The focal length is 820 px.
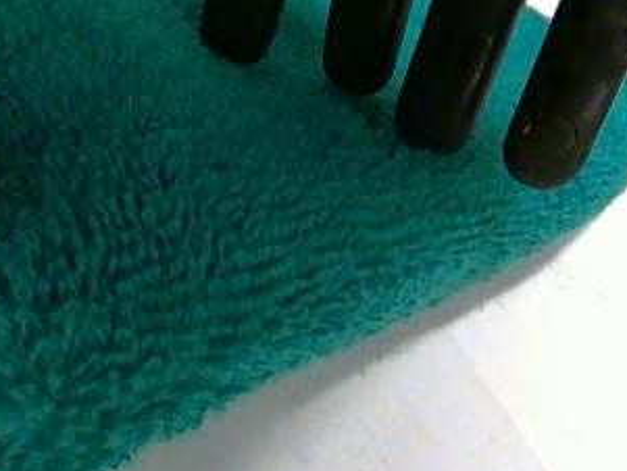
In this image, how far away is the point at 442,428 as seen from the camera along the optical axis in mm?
173

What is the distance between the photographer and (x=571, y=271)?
23.9 cm

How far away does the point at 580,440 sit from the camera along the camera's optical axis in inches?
7.76

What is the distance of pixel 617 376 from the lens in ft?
0.73

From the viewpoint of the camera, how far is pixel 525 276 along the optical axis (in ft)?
0.73

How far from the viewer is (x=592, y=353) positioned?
8.71 inches

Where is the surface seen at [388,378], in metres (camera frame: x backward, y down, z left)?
(-0.172, 0.030, -0.015)

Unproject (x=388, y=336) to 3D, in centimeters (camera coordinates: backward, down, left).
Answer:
(-17.9, 2.2, -1.6)

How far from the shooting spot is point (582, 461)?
19.3cm

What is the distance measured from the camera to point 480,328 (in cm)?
20.0

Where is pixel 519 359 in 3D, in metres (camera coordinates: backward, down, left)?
(-0.201, 0.030, -0.049)

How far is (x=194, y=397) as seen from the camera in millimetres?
136
